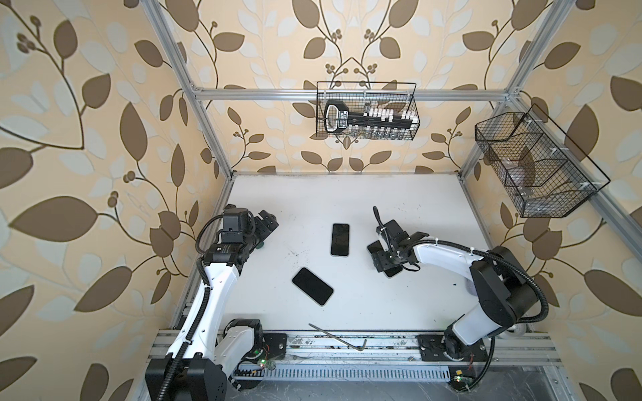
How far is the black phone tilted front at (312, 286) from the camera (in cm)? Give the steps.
Actual size ≈ 14.2 cm
Edge pixels: (297, 273), (328, 298)
Apparent size = √((328 − 297)² + (298 − 273)²) = 40 px
Focal length ≈ 250 px
Distance = focal length × actual size / apparent size = 250 × 14.2 / 40 = 88.8 cm
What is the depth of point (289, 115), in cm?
101.8
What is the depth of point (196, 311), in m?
0.445
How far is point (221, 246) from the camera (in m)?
0.552
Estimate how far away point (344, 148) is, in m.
1.150
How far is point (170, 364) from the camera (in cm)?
39.2
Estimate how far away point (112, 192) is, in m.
0.616
